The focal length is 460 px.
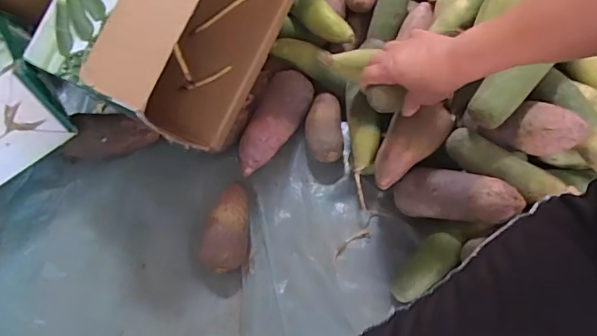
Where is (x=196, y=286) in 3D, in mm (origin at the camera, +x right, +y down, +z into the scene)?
(-149, 174, 674)

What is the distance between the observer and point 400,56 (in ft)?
1.64

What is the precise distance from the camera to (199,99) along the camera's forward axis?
0.65 m

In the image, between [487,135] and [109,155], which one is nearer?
[487,135]

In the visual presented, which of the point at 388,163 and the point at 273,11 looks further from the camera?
the point at 273,11

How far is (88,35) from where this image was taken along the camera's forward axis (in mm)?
597

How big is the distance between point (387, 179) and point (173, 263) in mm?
346

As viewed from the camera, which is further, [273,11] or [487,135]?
[273,11]

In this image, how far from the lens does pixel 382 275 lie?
0.67m

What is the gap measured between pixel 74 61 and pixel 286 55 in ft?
1.05

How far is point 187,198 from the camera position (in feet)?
2.37

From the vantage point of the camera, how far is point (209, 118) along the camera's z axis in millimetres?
645

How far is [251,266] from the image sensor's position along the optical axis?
0.68 m

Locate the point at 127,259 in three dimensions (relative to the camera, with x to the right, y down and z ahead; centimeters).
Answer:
(-26.2, 14.0, 70.3)

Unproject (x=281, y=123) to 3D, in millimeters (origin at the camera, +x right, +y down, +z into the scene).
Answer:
(-27, -70, 730)

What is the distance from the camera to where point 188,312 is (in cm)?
65.5

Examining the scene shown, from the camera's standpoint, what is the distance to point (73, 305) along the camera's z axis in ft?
2.19

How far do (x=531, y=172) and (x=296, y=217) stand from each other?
1.124 ft

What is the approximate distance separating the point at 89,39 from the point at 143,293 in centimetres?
36.0

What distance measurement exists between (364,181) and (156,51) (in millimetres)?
371

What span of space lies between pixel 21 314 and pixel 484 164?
69.3 centimetres
